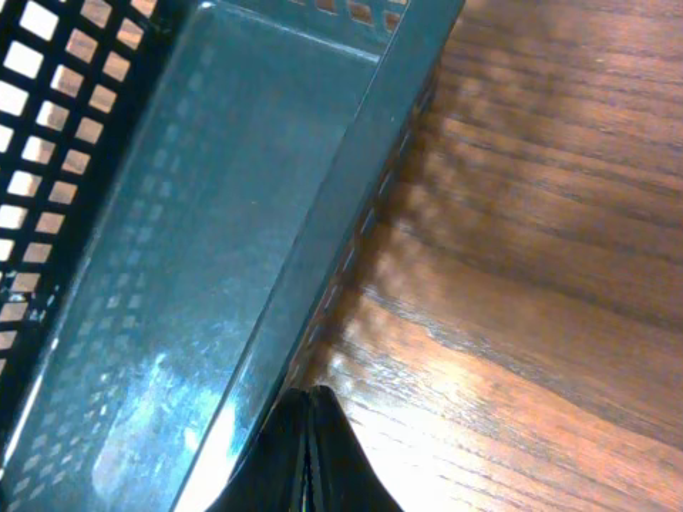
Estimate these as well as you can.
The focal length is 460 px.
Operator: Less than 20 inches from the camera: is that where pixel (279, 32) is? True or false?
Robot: true
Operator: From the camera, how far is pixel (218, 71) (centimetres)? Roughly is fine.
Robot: roughly 17 centimetres
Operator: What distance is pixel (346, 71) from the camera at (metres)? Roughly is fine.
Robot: roughly 0.16 metres
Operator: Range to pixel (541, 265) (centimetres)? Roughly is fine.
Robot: roughly 14 centimetres
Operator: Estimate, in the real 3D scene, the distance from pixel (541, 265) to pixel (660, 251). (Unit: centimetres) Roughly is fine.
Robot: roughly 3 centimetres
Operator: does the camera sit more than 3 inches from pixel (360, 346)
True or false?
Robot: true
